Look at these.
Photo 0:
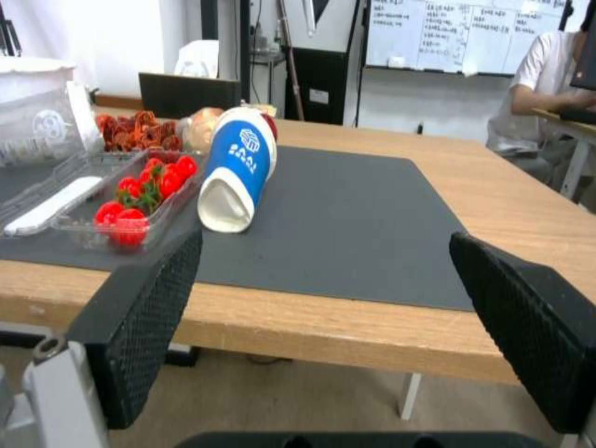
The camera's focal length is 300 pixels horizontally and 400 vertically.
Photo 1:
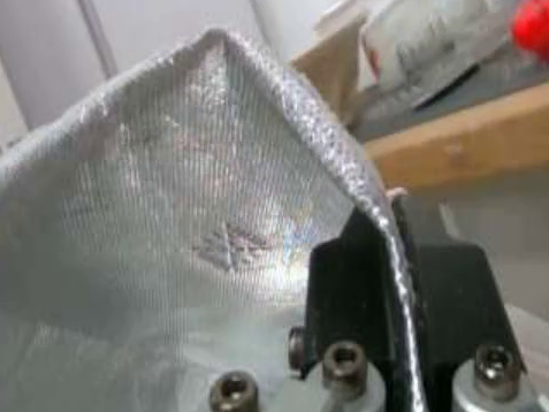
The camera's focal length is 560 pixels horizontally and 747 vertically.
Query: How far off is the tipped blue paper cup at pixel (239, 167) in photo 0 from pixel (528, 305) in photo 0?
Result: 27.8 cm
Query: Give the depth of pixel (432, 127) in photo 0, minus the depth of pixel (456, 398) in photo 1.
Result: 270.7 cm
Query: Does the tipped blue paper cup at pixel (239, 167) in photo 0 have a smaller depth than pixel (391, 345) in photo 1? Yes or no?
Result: no
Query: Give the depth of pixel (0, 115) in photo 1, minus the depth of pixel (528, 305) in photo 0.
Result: 93.9 cm
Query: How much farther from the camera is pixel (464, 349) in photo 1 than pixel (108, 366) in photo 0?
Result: 3.6 cm
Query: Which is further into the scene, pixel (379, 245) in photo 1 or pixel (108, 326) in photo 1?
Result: pixel (108, 326) in photo 1
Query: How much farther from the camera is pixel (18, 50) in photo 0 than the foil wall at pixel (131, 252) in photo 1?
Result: 50.1 cm
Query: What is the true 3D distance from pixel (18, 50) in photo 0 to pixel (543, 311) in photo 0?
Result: 98.6 cm
